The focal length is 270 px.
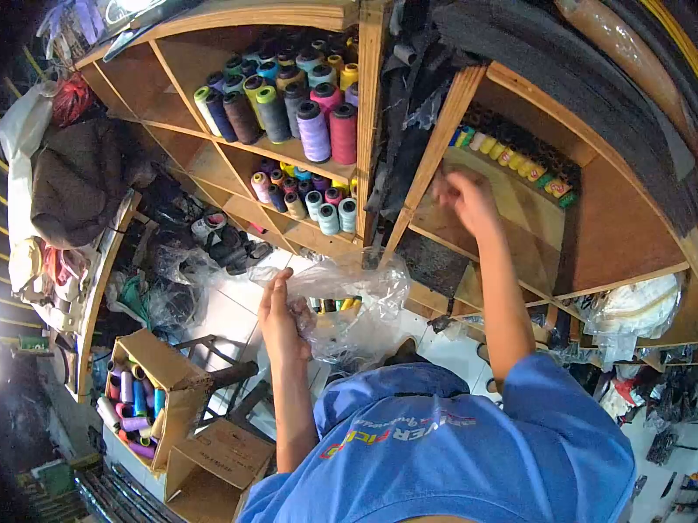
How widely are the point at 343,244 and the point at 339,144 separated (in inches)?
24.83

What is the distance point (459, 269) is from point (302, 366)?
521mm

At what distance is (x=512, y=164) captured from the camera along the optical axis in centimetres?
46.4

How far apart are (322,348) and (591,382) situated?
3.687 ft

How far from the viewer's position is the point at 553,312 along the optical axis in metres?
0.562

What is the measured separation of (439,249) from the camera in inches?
27.31

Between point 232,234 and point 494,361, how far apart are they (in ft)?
4.891

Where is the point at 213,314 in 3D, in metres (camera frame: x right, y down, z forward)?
(-0.855, 0.325, 1.502)

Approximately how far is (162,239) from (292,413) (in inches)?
51.09

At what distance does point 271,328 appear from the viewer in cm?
32.3

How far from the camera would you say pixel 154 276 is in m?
1.163

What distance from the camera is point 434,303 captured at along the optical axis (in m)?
1.000

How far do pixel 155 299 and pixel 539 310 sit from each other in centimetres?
164.6

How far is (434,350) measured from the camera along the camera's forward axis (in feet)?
4.097

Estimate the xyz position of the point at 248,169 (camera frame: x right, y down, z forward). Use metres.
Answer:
(-0.279, -0.251, 0.669)

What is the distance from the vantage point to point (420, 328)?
1.330m

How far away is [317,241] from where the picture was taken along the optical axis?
41.94 inches

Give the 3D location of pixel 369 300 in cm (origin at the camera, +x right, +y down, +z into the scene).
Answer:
(5.1, 10.0, 67.5)
